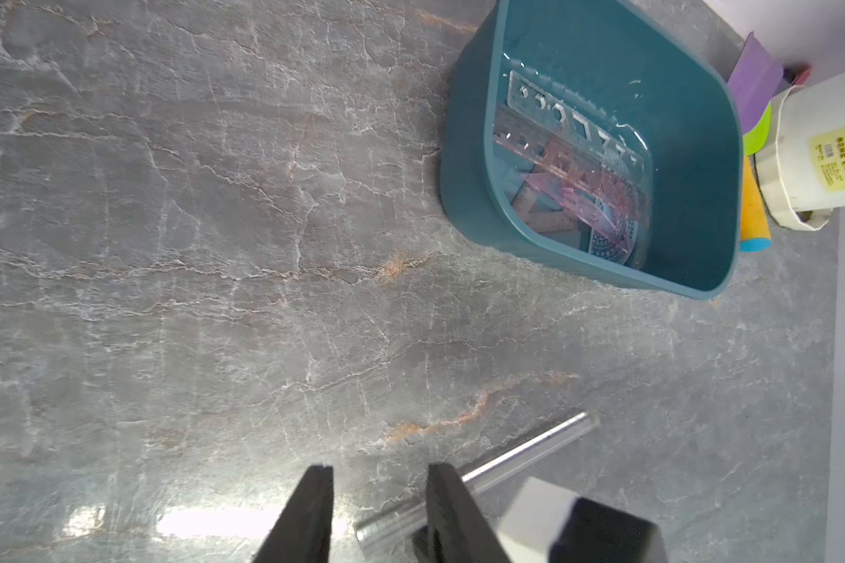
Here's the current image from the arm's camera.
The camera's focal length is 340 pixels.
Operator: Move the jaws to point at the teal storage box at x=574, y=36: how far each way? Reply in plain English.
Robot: Slide 14.1cm to the right and 12.8cm up.
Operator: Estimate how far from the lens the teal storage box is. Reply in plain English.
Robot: The depth is 23.9cm.
